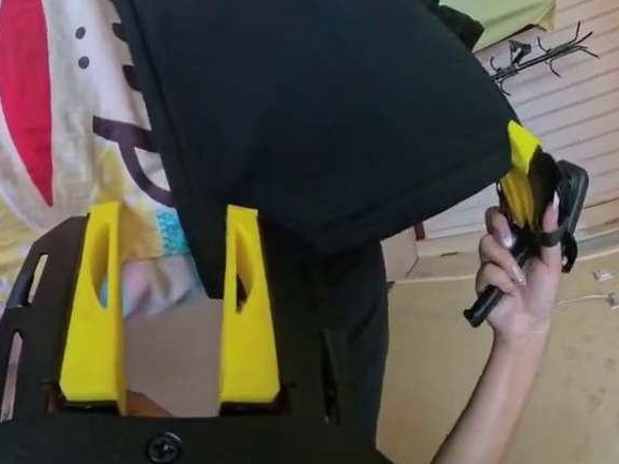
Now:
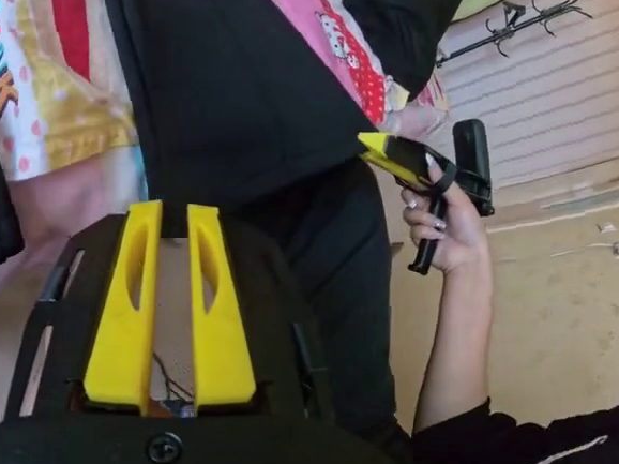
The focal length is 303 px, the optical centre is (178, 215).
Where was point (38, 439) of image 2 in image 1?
on the gripper
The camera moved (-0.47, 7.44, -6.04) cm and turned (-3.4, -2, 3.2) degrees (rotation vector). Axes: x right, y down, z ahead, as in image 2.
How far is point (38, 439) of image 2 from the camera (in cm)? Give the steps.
Same point in image 1: it moves with the camera, so can't triangulate
Depth ≈ 4.6 cm
